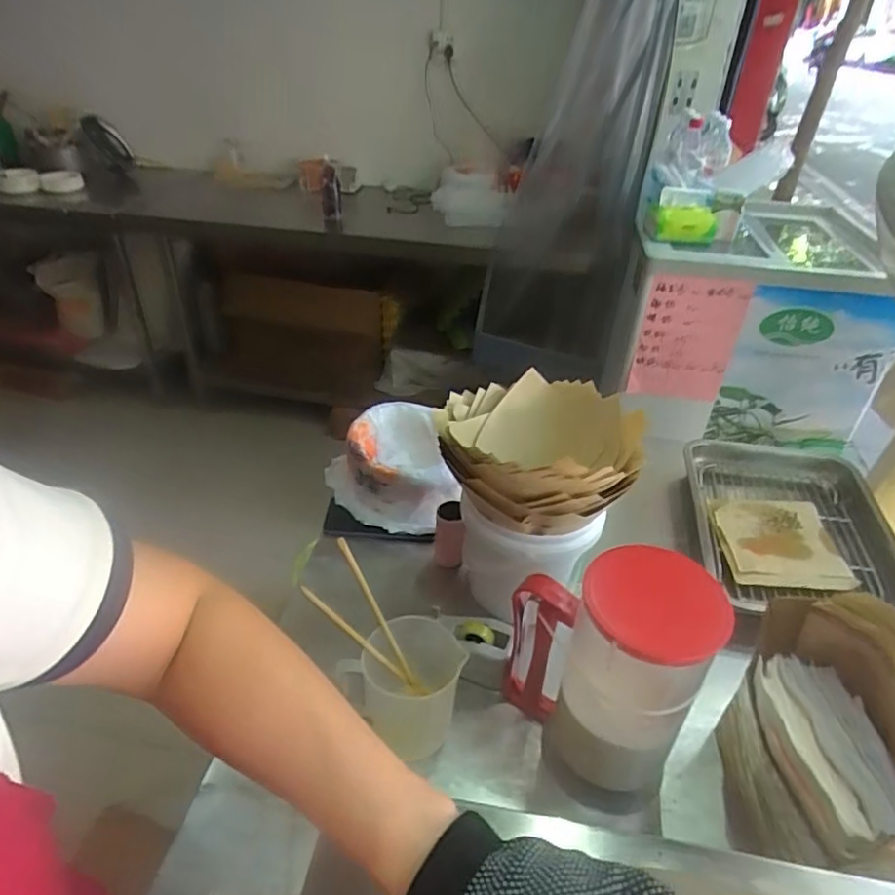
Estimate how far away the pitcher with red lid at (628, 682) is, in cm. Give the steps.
Edges: (669, 549), (609, 791)
True size: about 22.5 cm
Size in the image = sqrt((669 - 609)^2 + (791 - 549)^2) = 249 px
Focal length: about 610 px
Depth = focal length * true size / size in the image = 610 * 22.5 / 249 = 55.1 cm
